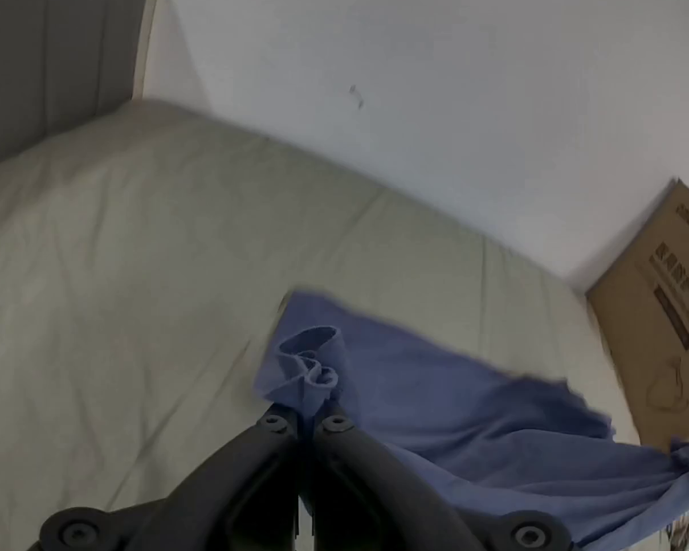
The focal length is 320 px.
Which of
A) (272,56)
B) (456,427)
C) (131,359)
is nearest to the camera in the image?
(131,359)

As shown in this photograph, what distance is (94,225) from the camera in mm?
325

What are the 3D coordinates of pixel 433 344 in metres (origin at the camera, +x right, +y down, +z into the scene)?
(0.120, 0.091, 0.416)

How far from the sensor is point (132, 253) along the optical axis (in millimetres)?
327

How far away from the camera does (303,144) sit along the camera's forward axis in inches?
29.59

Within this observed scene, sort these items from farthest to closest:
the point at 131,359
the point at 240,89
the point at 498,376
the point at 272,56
the point at 240,89, the point at 272,56, the point at 498,376, the point at 131,359

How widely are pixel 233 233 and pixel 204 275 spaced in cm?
9.2

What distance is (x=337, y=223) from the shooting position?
544 millimetres

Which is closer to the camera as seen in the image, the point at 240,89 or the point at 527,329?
the point at 527,329

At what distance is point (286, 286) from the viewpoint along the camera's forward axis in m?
0.395

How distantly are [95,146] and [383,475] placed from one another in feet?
2.167

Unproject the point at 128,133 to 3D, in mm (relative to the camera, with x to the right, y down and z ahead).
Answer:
(-433, -291, 514)

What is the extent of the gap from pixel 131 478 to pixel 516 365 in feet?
1.720

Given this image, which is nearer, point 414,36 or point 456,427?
point 456,427

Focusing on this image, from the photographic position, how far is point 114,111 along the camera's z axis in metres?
0.567

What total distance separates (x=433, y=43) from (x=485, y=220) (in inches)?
18.02

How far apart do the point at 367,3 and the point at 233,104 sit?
40.8cm

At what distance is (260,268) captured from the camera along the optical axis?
39.7 cm

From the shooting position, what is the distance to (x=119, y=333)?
0.256m

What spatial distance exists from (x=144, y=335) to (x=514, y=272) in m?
0.752

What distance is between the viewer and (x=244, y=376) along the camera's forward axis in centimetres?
28.8

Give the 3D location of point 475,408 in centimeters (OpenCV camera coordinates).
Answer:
(16.8, 16.8, 37.1)

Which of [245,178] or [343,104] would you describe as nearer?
[245,178]
